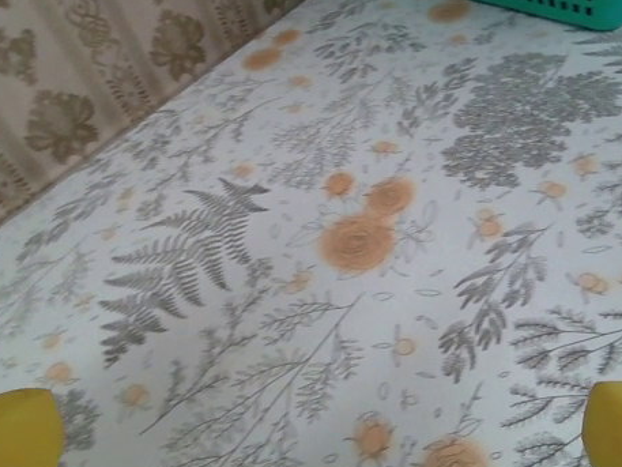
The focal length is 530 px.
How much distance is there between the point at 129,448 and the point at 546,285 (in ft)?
0.750

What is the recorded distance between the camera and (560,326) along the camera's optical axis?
25.7 cm

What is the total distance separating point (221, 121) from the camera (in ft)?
1.493

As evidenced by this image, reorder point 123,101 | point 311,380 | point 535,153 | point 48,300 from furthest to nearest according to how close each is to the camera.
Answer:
point 123,101 → point 48,300 → point 535,153 → point 311,380

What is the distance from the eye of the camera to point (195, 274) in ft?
1.120

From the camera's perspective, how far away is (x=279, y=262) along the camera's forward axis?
0.330 m

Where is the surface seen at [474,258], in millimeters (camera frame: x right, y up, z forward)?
(91, -13, 295)

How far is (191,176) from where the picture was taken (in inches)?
16.23

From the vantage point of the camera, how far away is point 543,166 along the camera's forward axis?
0.328 m

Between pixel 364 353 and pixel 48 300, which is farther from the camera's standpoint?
pixel 48 300

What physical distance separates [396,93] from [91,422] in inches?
12.29

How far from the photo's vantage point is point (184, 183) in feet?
1.341

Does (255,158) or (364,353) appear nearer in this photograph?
(364,353)

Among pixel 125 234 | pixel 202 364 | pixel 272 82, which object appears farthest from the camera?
pixel 272 82

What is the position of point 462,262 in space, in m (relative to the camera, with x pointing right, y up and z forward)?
(0.084, -0.016, 0.295)

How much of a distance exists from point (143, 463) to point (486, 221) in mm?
226

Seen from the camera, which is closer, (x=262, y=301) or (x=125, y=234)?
(x=262, y=301)

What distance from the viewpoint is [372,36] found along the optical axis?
19.27 inches

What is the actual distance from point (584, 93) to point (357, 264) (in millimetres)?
206

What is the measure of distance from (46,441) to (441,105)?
359mm

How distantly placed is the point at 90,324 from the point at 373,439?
0.194 m

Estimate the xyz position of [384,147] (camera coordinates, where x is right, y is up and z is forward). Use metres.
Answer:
(0.053, 0.061, 0.377)

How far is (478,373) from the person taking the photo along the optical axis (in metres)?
0.251
